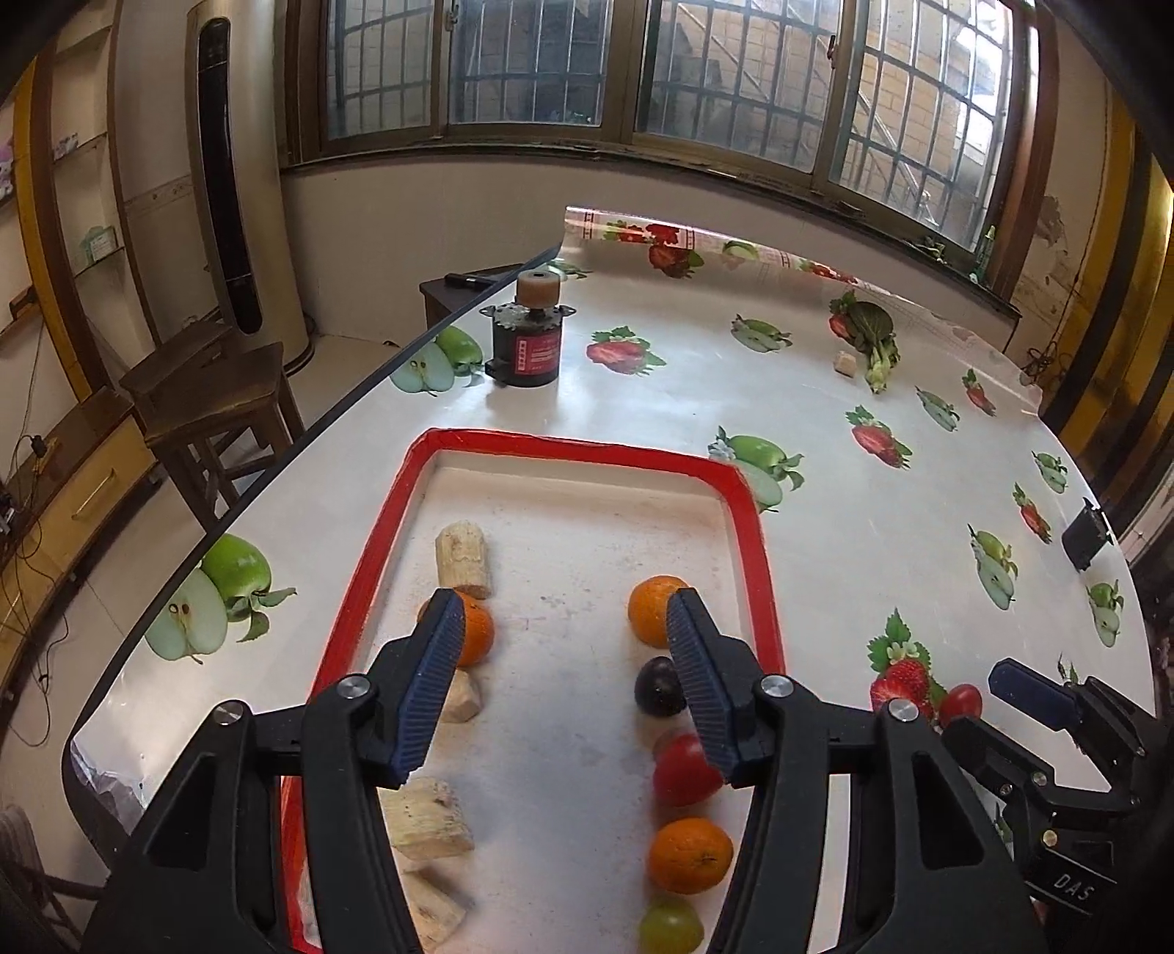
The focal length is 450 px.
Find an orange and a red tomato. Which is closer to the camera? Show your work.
Orange: pixel (650, 597), depth ≈ 20.7 cm
Red tomato: pixel (682, 780), depth ≈ 14.8 cm
Compare the depths: 14.8 < 20.7
Answer: red tomato
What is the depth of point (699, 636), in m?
0.094
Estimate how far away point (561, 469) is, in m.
0.287
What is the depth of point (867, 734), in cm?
6.1
